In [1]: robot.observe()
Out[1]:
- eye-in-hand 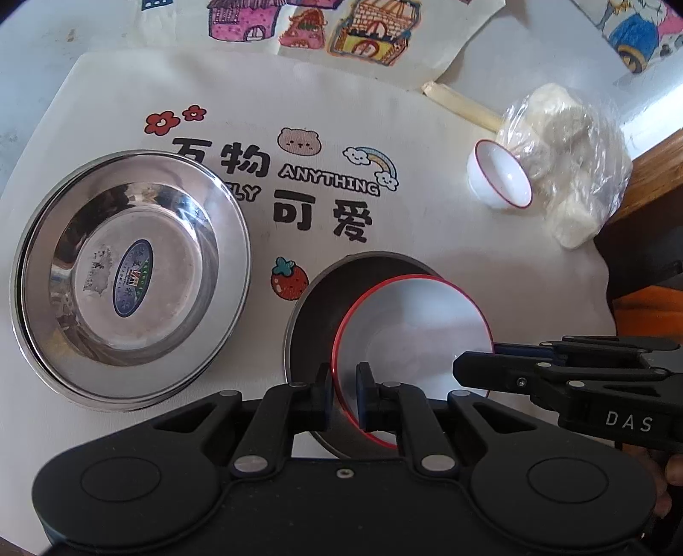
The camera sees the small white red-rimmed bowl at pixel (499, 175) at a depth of 0.333 meters.
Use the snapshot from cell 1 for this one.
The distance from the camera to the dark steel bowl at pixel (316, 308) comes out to 0.165 meters.
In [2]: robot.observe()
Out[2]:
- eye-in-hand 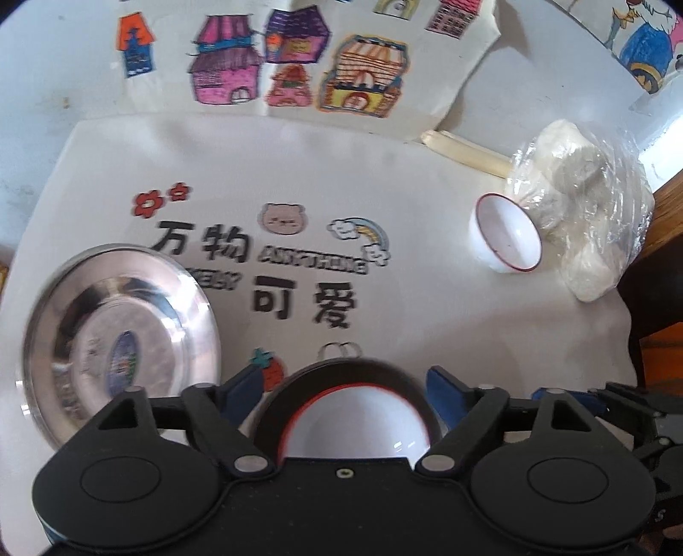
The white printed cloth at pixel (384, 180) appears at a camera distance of 0.310 meters.
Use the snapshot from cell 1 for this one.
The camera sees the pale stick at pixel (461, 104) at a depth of 0.335 meters.
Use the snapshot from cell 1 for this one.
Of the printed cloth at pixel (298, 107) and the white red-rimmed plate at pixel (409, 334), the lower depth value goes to the white red-rimmed plate.
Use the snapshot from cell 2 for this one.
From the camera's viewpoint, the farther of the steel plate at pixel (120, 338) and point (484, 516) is the steel plate at pixel (120, 338).
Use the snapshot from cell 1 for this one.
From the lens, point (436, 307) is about 0.167 meters away.
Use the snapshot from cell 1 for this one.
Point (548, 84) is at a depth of 0.259 meters.
